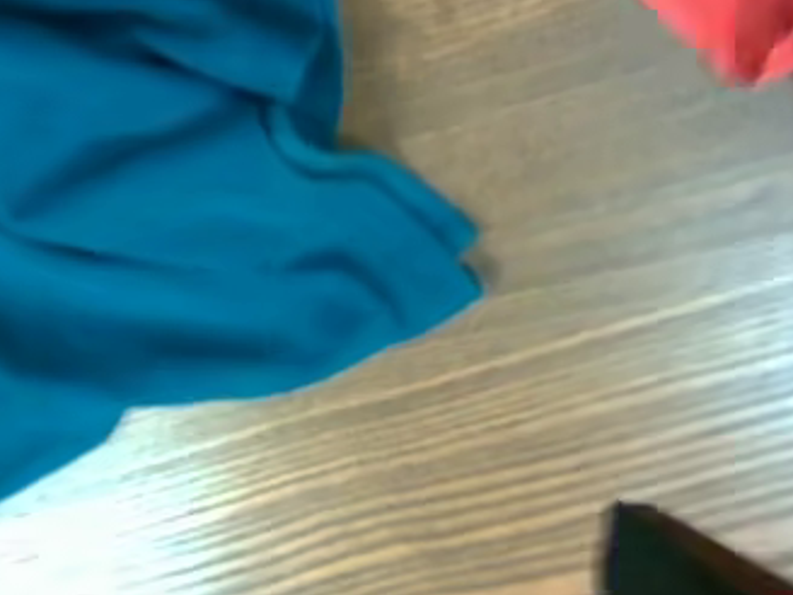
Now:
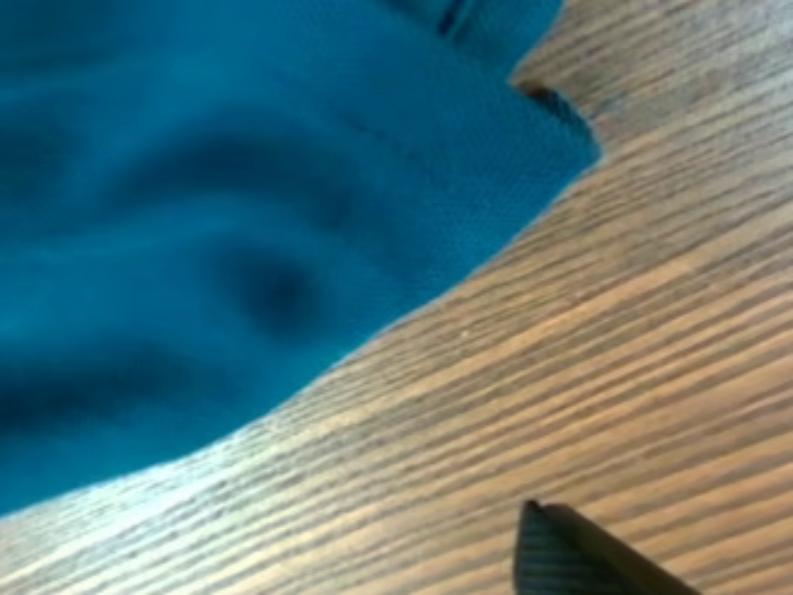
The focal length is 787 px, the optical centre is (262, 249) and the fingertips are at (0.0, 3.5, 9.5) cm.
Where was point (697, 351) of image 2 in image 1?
[513, 405]
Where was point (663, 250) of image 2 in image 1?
[507, 348]
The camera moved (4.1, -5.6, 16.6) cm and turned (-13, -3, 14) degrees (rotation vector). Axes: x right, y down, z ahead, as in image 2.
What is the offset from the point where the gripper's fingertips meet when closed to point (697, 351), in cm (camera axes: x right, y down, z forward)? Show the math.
Same point in image 1: (513, 405)
Lens distortion: small
With the camera's turn undone = (513, 405) rotated by (13, 3, -14) degrees = (565, 157)
Shift in y = 157 - 351 = -194 px
Pixels from centre = 157 - 249 = -92 px
Depth = (focal length · move down - pixels from centre · move ahead) / shift = (787 · (-5.6) - (-92) · 16.6) / (-194) = (-4407.2 - (-1527.2)) / (-194) = -2880 / (-194) = 14.8 cm
Right of the camera = (x - centre x) · depth / focal length = (697 - 262) · 14.8 / 787 = 8.2 cm
Down from the camera = (y - centre y) · depth / focal length = (351 - 249) · 14.8 / 787 = 1.9 cm
Offset = (right, down, depth) - fingertips = (8.2, 1.9, 14.8) - (0.0, 3.5, 9.5) = (8.2, -1.6, 5.3) cm
Between the fingers? no
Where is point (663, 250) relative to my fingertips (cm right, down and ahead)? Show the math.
Same point in image 1: (507, 348)
Lens distortion: small
With the camera's turn undone = (507, 348) rotated by (13, 3, -14) degrees = (550, 102)
Shift in y = 102 - 250 = -148 px
Pixels from centre = 102 - 249 = -147 px
Depth = (focal length · move down - pixels from centre · move ahead) / shift = (787 · (-5.6) - (-147) · 16.6) / (-148) = (-4407.2 - (-2440.2)) / (-148) = -1967 / (-148) = 13.3 cm
Right of the camera = (x - centre x) · depth / focal length = (663 - 262) · 13.3 / 787 = 6.8 cm
Down from the camera = (y - centre y) · depth / focal length = (250 - 249) · 13.3 / 787 = 0.0 cm
Offset = (right, down, depth) - fingertips = (6.8, 0.0, 13.3) - (0.0, 3.5, 9.5) = (6.8, -3.5, 3.8) cm
Between the fingers? no
